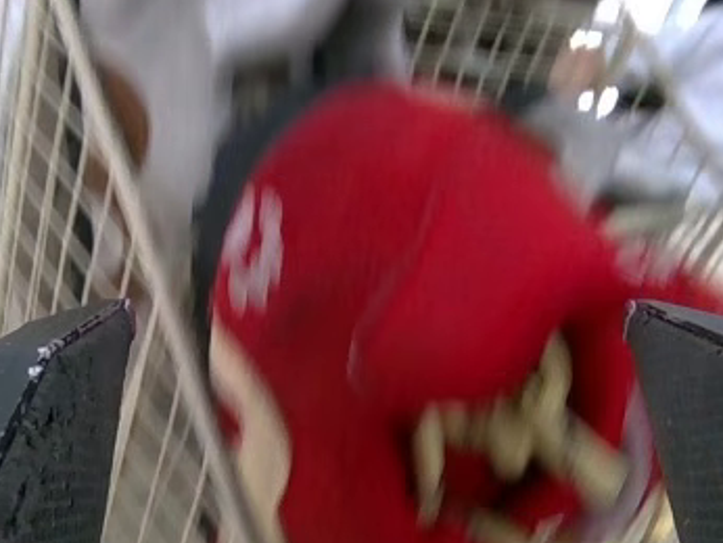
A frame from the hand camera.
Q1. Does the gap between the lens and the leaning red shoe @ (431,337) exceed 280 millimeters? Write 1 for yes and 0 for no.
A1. 0

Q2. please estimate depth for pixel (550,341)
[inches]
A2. Pixel (550,341) sits about 5.0 inches away.

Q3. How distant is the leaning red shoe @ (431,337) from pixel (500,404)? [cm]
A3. Just about 1.8 centimeters.

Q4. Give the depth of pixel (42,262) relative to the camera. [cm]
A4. Estimated at 19.2 centimeters.

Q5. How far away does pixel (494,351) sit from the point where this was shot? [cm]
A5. Estimated at 11.9 centimeters.

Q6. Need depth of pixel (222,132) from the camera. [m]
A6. I'd estimate 0.154 meters.

